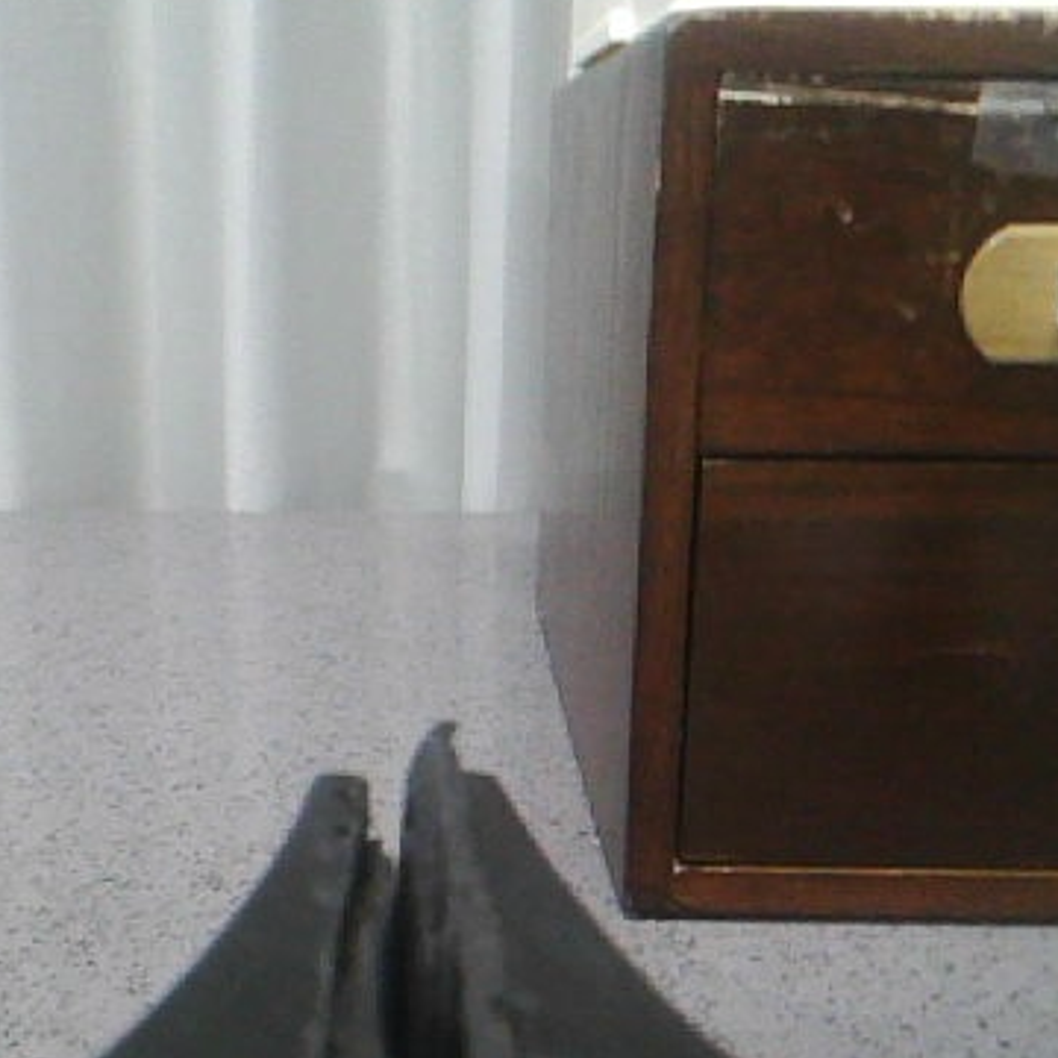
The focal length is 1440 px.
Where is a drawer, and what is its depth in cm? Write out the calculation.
Position in the image: (1038, 671)
Edges: (1013, 465), (1013, 874)
Span in pixels = 874 - 465 = 409 px
Physical span ≈ 10.1 cm
Distance from the camera = focal length × physical span / span in pixels = 1440 × 10.1 / 409 = 35.6 cm
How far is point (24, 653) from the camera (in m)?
0.551
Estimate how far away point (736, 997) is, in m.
0.323
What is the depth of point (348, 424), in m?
0.775
